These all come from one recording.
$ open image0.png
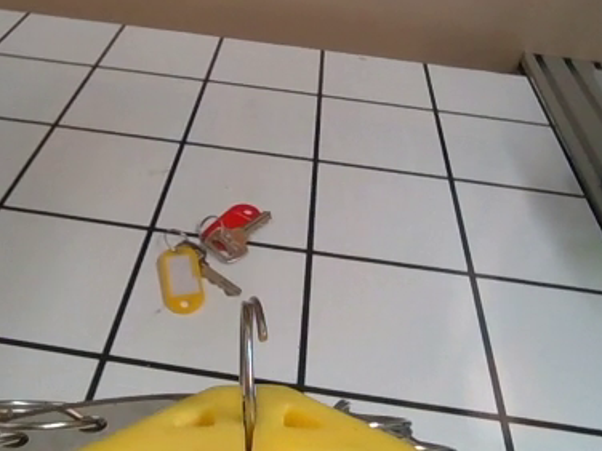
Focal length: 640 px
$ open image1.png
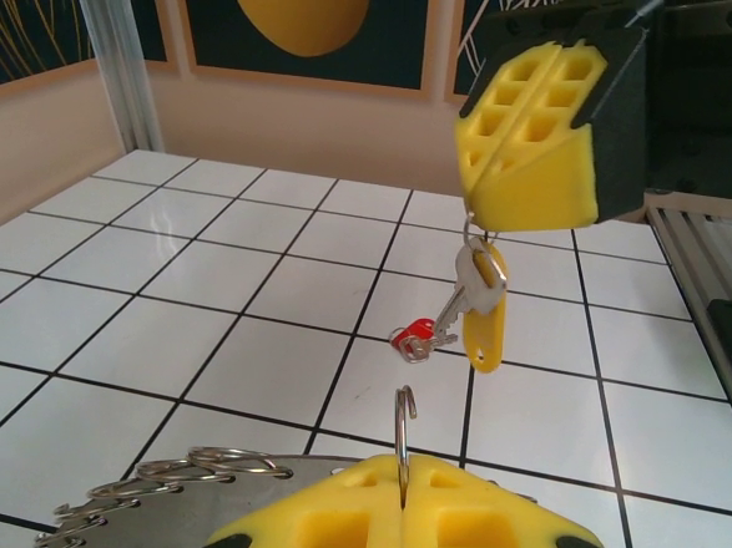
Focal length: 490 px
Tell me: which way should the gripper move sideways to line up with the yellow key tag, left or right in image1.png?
right
